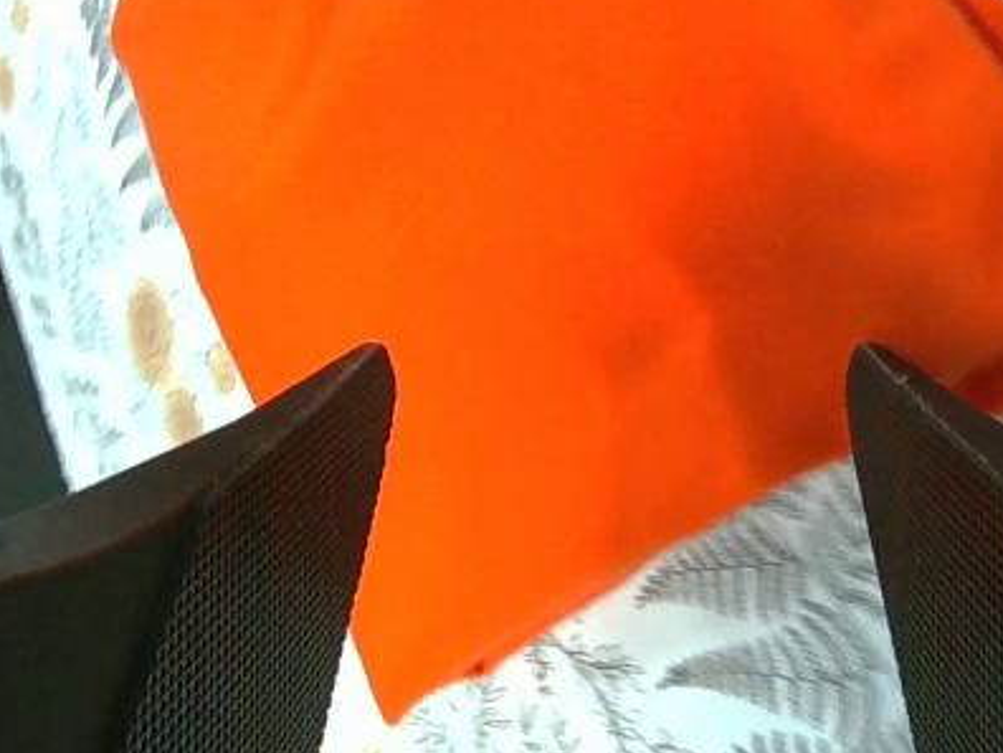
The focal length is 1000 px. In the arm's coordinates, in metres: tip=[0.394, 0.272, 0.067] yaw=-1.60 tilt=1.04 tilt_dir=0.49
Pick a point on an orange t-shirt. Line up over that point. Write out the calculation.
Orange t-shirt: at (555, 82)
Going straight down, the gripper lands at: (750, 342)
Offset right in the image ≈ -0.041 m
Offset up in the image ≈ 0.049 m
Image right, in the arm's axes = (cos(yaw), sin(yaw)) = (cos(-1.60), sin(-1.60)) = (-0.029, -1.000)
Image up, in the arm's axes = (-sin(yaw), cos(yaw)) = (1.000, -0.029)
Move = offset right · image right + offset up · image up = -0.041 · (-0.029, -1.000) + 0.049 · (1.000, -0.029) = (0.050, 0.040) m
New position = tip + move = (0.394, 0.272) + (0.050, 0.040) = (0.444, 0.312) m
Length of the move = √(0.050² + 0.040²) = 0.064 m
Lined up before the move (within 0.02 m)? 0.064 ≥ 0.02, so no
